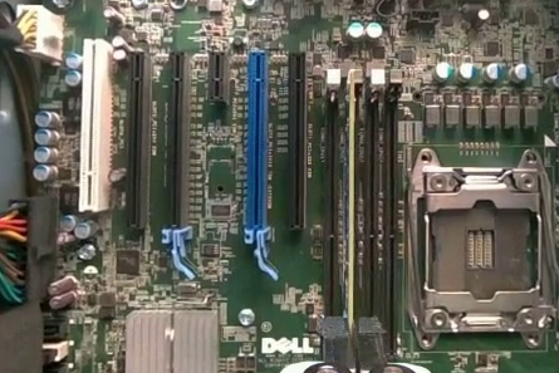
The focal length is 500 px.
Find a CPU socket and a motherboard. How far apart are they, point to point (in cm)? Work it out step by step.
CPU socket: pixel (476, 224), depth: about 25.6 cm
Motherboard: pixel (275, 156), depth: about 25.9 cm
Gap across the image: about 11.0 cm
Depth gap = 25.9 - 25.6 = 0.3 cm
Distance = sqrt(gap across the image^2 + depth gap^2) = sqrt(11.0^2 + 0.3^2) = 11.0 cm
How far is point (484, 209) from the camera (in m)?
0.256
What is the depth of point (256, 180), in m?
0.252
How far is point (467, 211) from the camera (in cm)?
25.6
